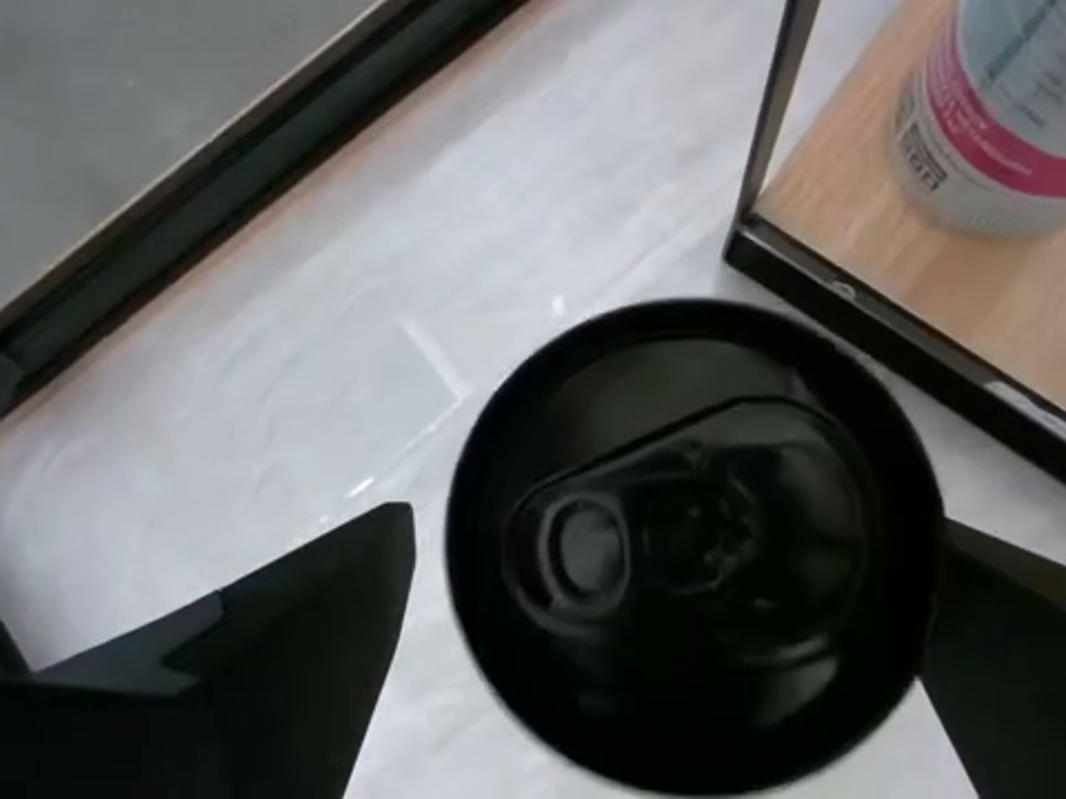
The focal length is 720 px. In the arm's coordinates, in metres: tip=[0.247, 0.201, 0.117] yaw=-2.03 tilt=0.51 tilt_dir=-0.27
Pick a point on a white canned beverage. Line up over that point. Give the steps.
White canned beverage: pixel (1064, 87)
Going straight down, the gripper lands at: (641, 531)
Offset right in the picture ~ 0.077 m
Offset up in the picture ~ 0.077 m
Picture right, in the arm's axes = (cos(yaw), sin(yaw)) = (cos(-2.03), sin(-2.03)) = (-0.443, -0.896)
Picture up, in the arm's axes = (-sin(yaw), cos(yaw)) = (0.896, -0.443)
Move = offset right * picture right + offset up * picture up = 0.077 * (-0.443, -0.896) + 0.077 * (0.896, -0.443) = (0.035, -0.103) m
Target = tip + move = (0.247, 0.201) + (0.035, -0.103) = (0.282, 0.098) m
Distance to move = sqrt(0.035**2 + (-0.103)**2) = 0.109 m
Lined up to begin with (within 0.02 m)? 0.109 >= 0.02, so no
